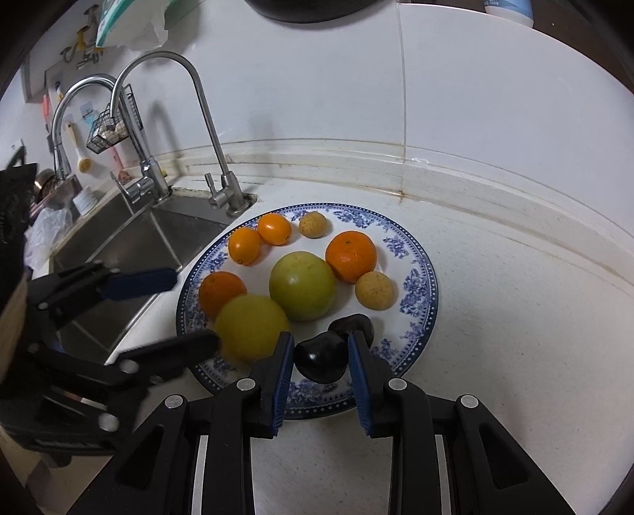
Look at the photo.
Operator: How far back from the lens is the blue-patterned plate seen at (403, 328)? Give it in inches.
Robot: 6.1 inches
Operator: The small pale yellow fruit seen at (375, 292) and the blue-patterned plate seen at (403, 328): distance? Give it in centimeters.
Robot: 3.2 centimeters
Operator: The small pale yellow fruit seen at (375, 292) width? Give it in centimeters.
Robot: 3.0 centimeters
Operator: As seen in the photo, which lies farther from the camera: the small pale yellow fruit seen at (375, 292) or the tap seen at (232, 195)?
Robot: the tap
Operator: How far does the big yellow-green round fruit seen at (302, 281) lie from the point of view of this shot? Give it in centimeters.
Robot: 15.7 centimeters
